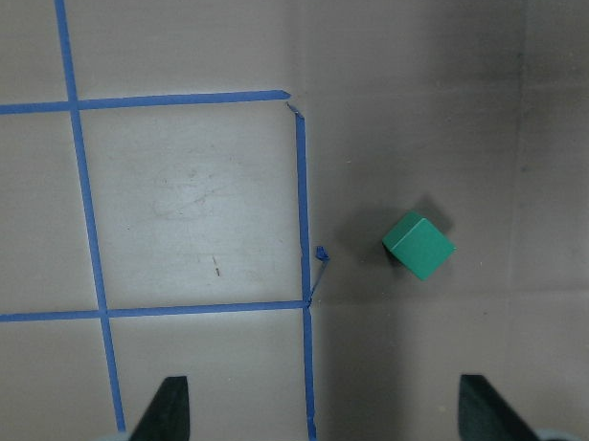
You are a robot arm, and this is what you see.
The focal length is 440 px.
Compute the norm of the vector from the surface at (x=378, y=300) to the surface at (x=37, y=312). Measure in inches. 15.8in
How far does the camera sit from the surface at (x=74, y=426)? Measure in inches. 21.8in
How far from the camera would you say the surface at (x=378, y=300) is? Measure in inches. 20.6in
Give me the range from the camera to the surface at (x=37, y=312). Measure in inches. 20.4in
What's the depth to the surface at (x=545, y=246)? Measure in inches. 20.1in
